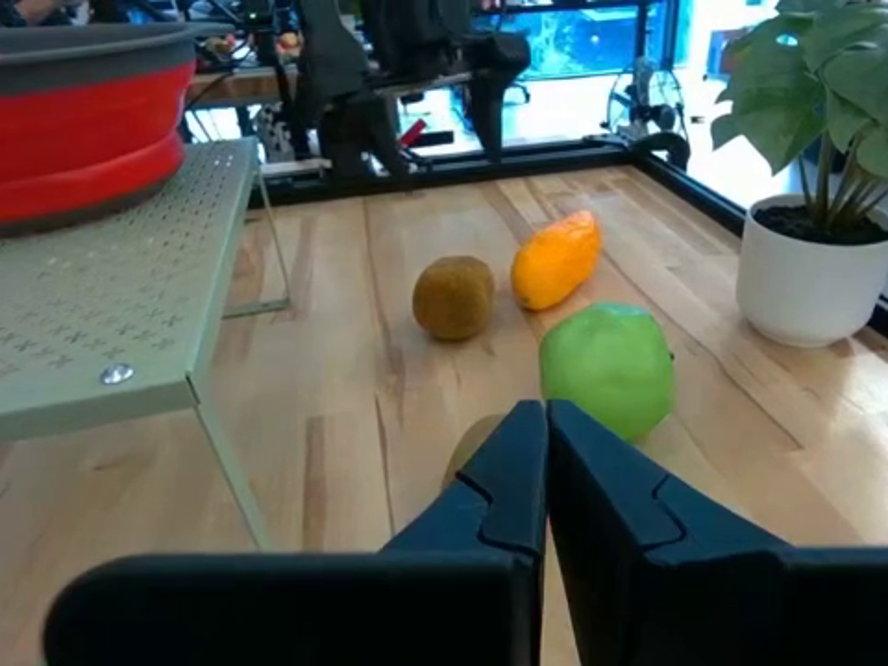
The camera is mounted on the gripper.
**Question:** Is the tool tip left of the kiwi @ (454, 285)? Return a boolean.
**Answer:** False

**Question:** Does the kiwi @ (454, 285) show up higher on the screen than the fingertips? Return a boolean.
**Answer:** True.

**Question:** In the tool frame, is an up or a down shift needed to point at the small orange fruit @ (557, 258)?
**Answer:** Down.

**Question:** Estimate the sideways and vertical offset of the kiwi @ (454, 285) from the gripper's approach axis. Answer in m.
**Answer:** 0.041 metres to the left and 0.064 metres down.

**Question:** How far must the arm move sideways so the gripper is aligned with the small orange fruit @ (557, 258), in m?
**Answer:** 0.036 metres to the right.

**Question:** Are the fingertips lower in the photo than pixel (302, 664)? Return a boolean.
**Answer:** False.

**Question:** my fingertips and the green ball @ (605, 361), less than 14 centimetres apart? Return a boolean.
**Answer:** False

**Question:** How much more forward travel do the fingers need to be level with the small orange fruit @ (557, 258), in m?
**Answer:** Around 0.360 metres.

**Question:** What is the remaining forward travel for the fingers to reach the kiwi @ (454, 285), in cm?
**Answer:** Around 31.1 centimetres.

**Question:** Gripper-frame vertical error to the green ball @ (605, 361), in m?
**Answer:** 0.069 metres down.

